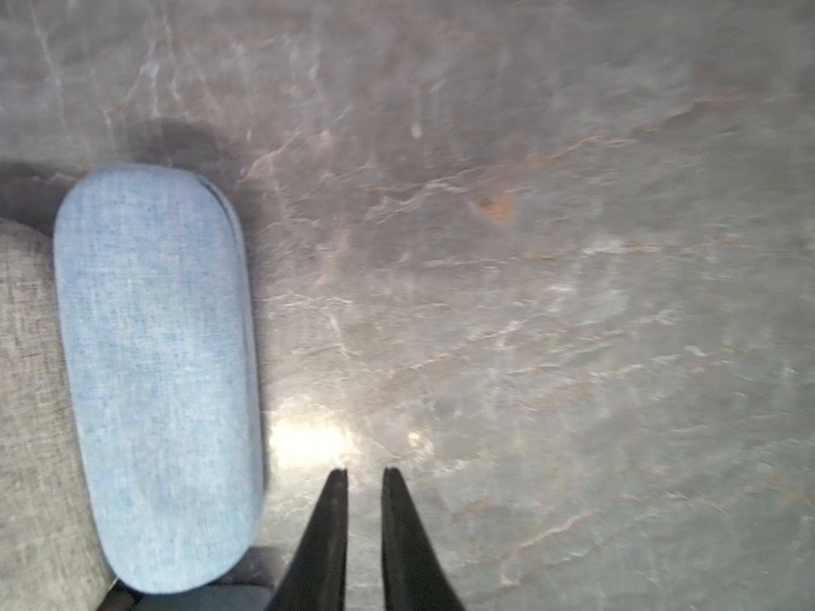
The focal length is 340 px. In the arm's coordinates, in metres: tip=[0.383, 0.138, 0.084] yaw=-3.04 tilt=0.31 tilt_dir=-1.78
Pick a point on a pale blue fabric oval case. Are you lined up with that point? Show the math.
Pale blue fabric oval case: pixel (157, 370)
Where the gripper would land: (346, 381)
Gap right in the image ≈ -0.069 m
Gap up in the image ≈ 0.021 m
Image right, in the arm's axes = (cos(yaw), sin(yaw)) = (cos(-3.04), sin(-3.04)) = (-0.995, -0.101)
Image up, in the arm's axes = (-sin(yaw), cos(yaw)) = (0.101, -0.995)
Move = gap right · image right + gap up · image up = -0.069 · (-0.995, -0.101) + 0.021 · (0.101, -0.995) = (0.071, -0.014) m
Goal = tip + move = (0.383, 0.138) + (0.071, -0.014) = (0.454, 0.124) m
Distance to move = √(0.071² + (-0.014)²) = 0.072 m
Lined up (within 0.02 m)? 0.072 ≥ 0.02, so no
